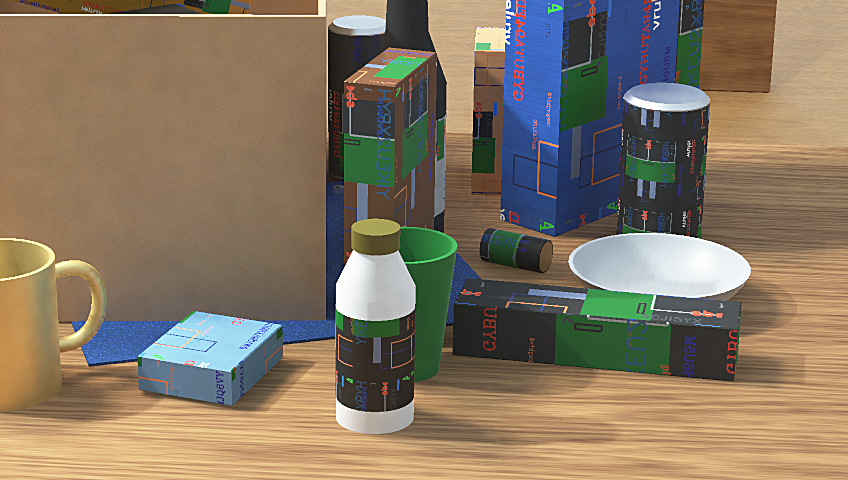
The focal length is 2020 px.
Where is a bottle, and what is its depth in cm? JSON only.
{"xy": [375, 333], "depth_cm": 124.2}
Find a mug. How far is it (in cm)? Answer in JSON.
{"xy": [37, 321], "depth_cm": 128.1}
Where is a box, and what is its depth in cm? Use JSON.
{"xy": [597, 329], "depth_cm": 135.3}
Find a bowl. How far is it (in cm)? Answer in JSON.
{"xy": [660, 266], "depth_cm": 151.6}
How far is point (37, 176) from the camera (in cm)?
138.3
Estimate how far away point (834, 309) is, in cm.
146.8
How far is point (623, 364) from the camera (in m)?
1.358
